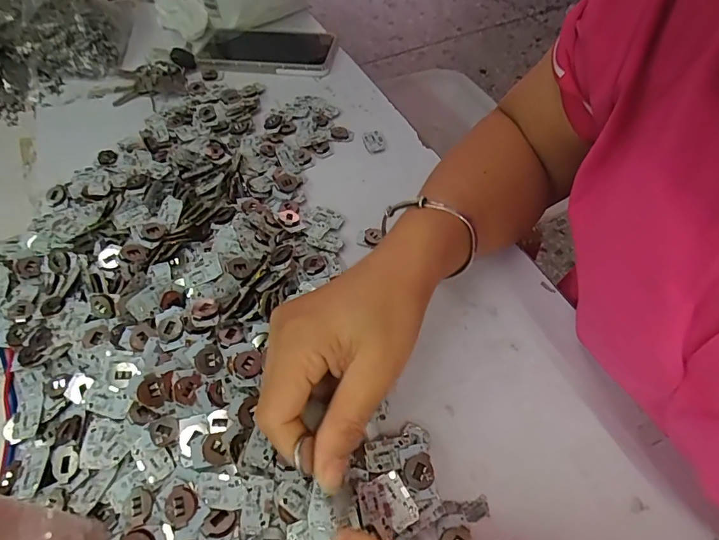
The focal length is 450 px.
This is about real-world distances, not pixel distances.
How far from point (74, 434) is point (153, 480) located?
6.1cm

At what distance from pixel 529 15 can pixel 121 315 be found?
2271 mm

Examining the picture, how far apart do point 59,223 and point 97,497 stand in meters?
0.241

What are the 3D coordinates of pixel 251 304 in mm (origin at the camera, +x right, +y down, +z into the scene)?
(-79, 25, 327)

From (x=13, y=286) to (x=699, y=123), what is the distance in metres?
0.466

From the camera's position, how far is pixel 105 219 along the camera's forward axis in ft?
1.268

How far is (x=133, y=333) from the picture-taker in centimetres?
31.6

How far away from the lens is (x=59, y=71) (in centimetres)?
55.2

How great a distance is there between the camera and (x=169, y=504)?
0.834ft

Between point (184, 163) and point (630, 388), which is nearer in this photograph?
point (630, 388)

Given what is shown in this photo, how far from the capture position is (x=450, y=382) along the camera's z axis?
312 millimetres

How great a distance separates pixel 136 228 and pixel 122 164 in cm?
10.3

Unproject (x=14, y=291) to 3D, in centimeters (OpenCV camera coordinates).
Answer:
(-27.6, 1.7, 35.9)

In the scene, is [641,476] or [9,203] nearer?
[641,476]

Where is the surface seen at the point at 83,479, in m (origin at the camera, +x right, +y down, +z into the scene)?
(-0.167, 0.127, 0.271)

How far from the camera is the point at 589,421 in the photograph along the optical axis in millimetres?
293

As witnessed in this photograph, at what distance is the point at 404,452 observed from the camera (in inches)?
10.77

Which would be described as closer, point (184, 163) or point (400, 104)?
point (184, 163)

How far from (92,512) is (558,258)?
1.517 feet

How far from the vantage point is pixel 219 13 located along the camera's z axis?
0.573m

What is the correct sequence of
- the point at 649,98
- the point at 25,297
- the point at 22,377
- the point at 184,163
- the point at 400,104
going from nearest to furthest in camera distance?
the point at 649,98 → the point at 22,377 → the point at 25,297 → the point at 184,163 → the point at 400,104

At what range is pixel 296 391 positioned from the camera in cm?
21.4

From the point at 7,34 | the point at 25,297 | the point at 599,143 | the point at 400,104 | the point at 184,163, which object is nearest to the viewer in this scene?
the point at 599,143
